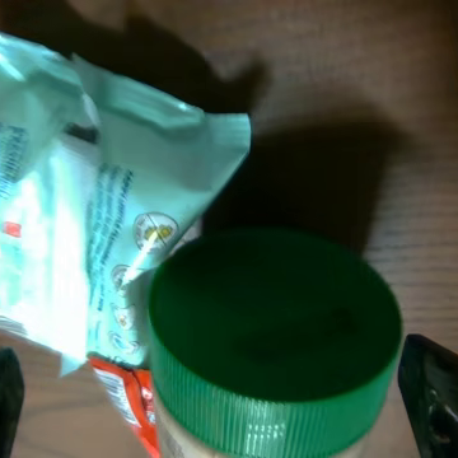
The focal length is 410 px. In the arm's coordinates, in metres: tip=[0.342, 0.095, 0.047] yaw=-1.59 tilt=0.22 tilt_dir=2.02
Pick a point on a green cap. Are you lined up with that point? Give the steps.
Green cap: at (274, 312)
Spot straight below the gripper: (200, 378)
Gap right in the picture ≈ 0.016 m
Gap up in the picture ≈ 0.009 m
Picture right, in the arm's axes = (cos(yaw), sin(yaw)) = (cos(-1.59), sin(-1.59)) = (-0.019, -1.000)
Picture up, in the arm's axes = (-sin(yaw), cos(yaw)) = (1.000, -0.019)
Move = gap right × picture right + gap up × picture up = 0.016 × (-0.019, -1.000) + 0.009 × (1.000, -0.019) = (0.009, -0.016) m
Target = tip + move = (0.342, 0.095) + (0.009, -0.016) = (0.351, 0.079) m
Length of the move = √(0.009² + (-0.016)²) = 0.018 m
Lined up (within 0.02 m)? 0.018 < 0.02, so yes
